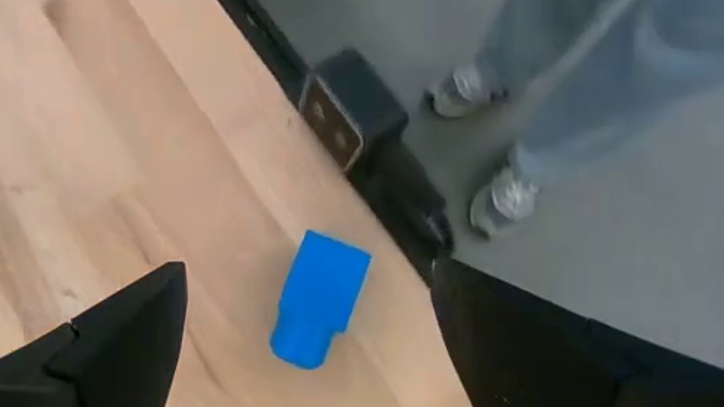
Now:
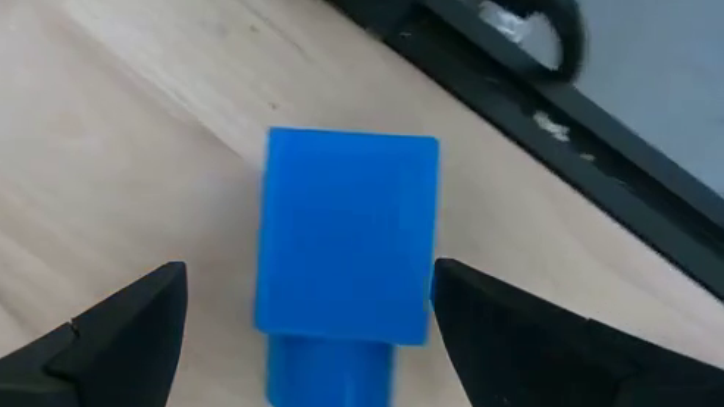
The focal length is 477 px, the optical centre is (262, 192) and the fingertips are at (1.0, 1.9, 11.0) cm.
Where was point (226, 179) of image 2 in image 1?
[278, 246]
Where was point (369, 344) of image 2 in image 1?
[323, 328]
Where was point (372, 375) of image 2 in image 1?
[320, 343]
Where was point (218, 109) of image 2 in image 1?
[283, 213]
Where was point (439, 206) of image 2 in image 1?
[363, 285]
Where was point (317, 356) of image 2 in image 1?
[299, 326]
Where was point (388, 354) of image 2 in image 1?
[330, 337]
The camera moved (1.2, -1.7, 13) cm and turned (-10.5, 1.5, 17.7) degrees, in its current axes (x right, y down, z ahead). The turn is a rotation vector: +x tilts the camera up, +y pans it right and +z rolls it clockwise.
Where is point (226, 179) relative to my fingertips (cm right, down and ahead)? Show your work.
Match in image 1: (278, 246)
Lens distortion: small
Without the rotation = (278, 246) rotated by (10.5, -1.5, -17.7) degrees = (268, 154)
Disparity in x = 268 - 226 = 42 px
Pixels from centre = 268 - 262 = 6 px
Depth = (focal length × move right - pixels from centre × move ahead) / disparity = (477 × 1.2 - 6 × 13) / 42 = (572.4 - 78) / 42 = 494.4 / 42 = 11.8 cm
Right of the camera = (x - centre x) × depth / focal length = (226 - 262) × 11.8 / 477 = -0.9 cm
Down from the camera = (y - centre y) × depth / focal length = (179 - 192) × 11.8 / 477 = -0.3 cm
From the fingertips = (right, down, depth) - fingertips = (-0.9, -0.3, 11.8) - (1.0, 1.9, 11.0) = (-1.9, -2.2, 0.8) cm
Between the fingers? no
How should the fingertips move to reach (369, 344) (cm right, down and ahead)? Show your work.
Match in image 1: (323, 328)
Lens distortion: small
Without the rotation = (323, 328) rotated by (10.5, -1.5, -17.7) degrees = (333, 216)
Disparity in y = 216 - 344 = -128 px
Pixels from centre = 216 - 192 = 24 px
Depth = (focal length × move down - pixels from centre × move ahead) / disparity = (477 × (-1.7) - 24 × 13) / (-128) = (-810.9 - 312) / (-128) = -1122.9 / (-128) = 8.8 cm
Right of the camera = (x - centre x) × depth / focal length = (369 - 262) × 8.8 / 477 = 2.0 cm
Down from the camera = (y - centre y) × depth / focal length = (344 - 192) × 8.8 / 477 = 2.8 cm
From the fingertips = (right, down, depth) - fingertips = (2.0, 2.8, 8.8) - (1.0, 1.9, 11.0) = (1.0, 0.9, -2.2) cm
Between the fingers? yes
